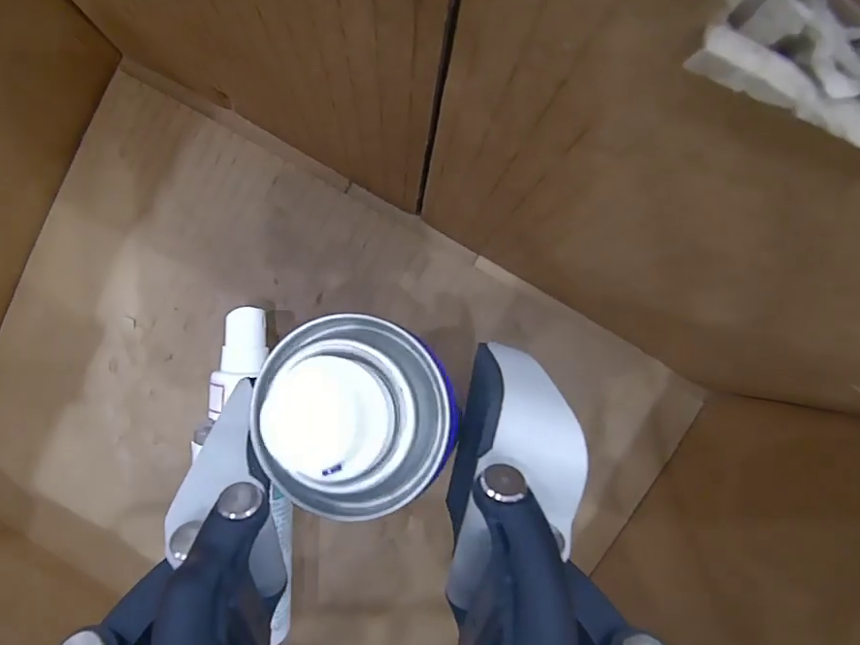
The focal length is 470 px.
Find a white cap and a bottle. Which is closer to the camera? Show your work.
White cap: at (328, 415), depth ≈ 8.7 cm
Bottle: at (242, 358), depth ≈ 17.5 cm
Depths: 8.7 < 17.5
Closer to the camera: white cap
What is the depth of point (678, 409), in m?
0.19
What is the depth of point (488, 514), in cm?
8.2
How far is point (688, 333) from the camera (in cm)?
14.0
